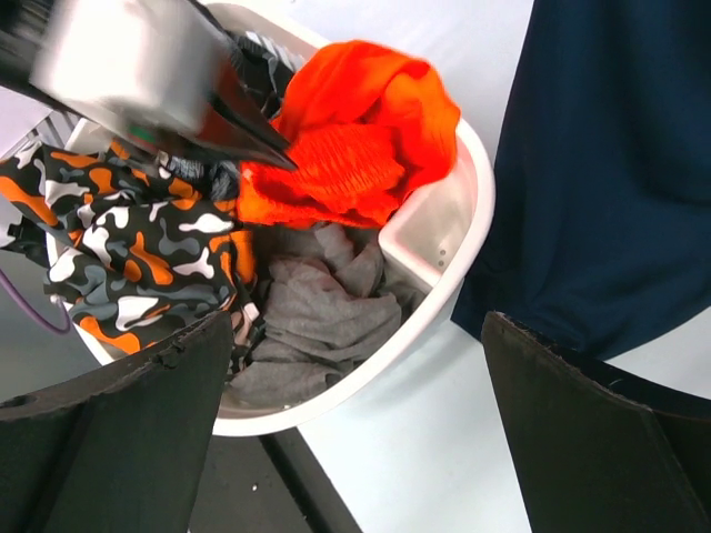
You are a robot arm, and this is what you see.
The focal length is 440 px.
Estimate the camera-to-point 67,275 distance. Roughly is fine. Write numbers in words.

thirty-four centimetres

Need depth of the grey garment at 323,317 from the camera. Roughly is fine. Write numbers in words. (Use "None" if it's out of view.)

thirty-six centimetres

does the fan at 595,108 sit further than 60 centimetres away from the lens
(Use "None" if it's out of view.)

None

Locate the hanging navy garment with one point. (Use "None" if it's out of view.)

600,156

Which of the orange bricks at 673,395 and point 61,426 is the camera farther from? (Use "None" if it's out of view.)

None

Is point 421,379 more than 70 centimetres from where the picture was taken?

no

